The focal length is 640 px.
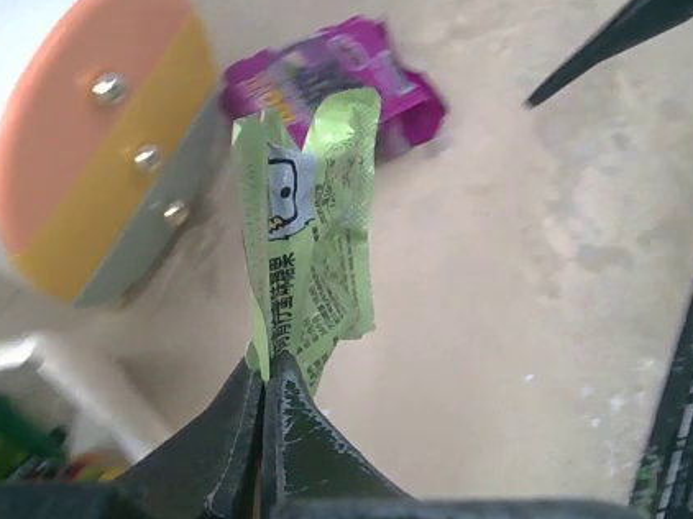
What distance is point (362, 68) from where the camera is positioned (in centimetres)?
58.0

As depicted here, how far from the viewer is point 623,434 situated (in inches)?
19.83

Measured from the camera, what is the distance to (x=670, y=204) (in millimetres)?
586

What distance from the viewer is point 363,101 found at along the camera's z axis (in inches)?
6.96

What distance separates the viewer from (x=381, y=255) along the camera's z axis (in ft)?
1.850

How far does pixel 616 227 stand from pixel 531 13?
0.827ft

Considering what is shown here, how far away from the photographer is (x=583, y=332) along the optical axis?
0.537 metres

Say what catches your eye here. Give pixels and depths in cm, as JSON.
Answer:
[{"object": "small lime-green crinkly packet", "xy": [309, 232], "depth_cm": 14.3}]

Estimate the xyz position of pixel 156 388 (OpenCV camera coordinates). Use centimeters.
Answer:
(-15.6, 10.6, 51.4)

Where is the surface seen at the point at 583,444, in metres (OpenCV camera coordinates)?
(0.181, 0.142, 0.500)

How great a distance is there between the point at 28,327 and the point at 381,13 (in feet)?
1.532

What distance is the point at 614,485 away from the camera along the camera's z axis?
1.604 feet

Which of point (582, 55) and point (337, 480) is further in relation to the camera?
point (582, 55)

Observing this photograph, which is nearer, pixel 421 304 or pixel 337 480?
pixel 337 480

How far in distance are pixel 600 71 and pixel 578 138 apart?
0.086 meters

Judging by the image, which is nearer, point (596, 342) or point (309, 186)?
point (309, 186)

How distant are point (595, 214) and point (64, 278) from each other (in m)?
0.444

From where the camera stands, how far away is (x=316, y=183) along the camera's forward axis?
5.66 inches
